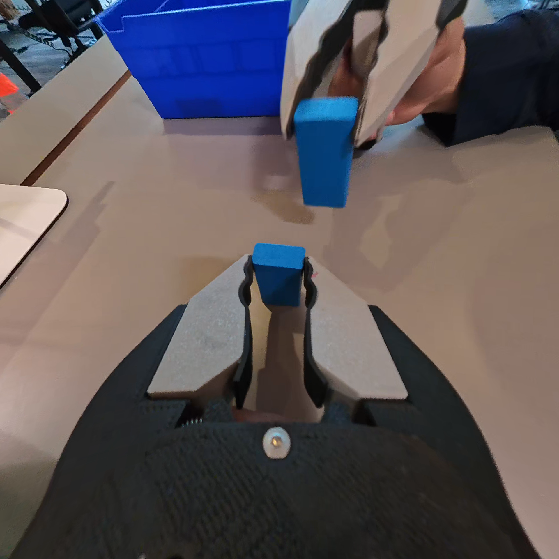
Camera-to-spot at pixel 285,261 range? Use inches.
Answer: It's 5.1in away.
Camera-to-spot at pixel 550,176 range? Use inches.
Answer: It's 8.3in away.
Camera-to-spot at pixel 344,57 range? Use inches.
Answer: It's 6.6in away.
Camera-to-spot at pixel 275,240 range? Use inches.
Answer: It's 8.4in away.
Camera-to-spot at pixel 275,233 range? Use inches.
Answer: It's 8.6in away.
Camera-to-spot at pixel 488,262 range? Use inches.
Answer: It's 7.1in away.
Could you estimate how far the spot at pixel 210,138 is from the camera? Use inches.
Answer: Somewhere near 11.8in.
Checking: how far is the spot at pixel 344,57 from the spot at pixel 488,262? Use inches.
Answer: They're about 7.3in apart.
